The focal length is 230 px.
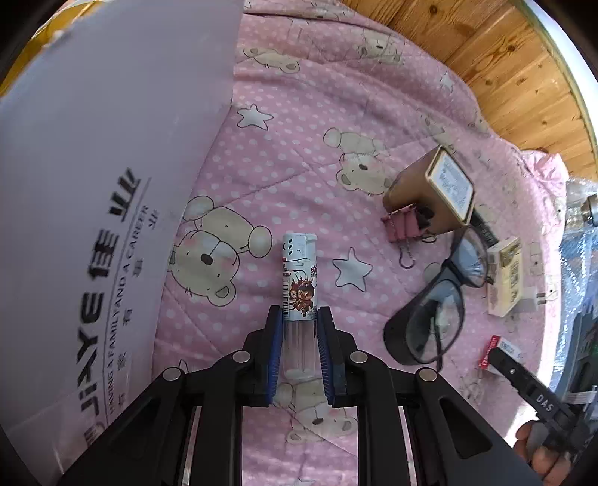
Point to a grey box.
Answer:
(93, 187)

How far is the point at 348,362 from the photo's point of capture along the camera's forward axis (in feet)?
0.248

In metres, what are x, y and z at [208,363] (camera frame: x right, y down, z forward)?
(-0.053, 0.064, 0.116)

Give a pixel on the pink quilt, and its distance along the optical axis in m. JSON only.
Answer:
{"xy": [299, 150], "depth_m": 0.149}

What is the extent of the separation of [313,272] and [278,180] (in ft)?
0.210

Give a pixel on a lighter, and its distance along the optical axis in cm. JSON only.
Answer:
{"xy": [299, 284], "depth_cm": 11.7}

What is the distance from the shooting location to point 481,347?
17.2 cm

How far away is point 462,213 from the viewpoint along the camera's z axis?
12.1cm

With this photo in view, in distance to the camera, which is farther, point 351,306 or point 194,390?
point 351,306

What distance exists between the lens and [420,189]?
0.125 meters

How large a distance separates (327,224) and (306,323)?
6.3 centimetres

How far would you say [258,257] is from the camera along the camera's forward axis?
0.132 metres

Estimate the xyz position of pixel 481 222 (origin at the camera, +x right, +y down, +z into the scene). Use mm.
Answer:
(188, -32, 181)

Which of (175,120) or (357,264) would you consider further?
(357,264)

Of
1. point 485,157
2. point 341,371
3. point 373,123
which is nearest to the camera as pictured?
point 341,371

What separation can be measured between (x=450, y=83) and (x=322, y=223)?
0.813ft

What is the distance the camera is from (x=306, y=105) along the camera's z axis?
0.510 feet

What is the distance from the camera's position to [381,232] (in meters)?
0.155

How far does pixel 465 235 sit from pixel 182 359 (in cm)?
23.3

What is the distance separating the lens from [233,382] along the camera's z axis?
0.063 m
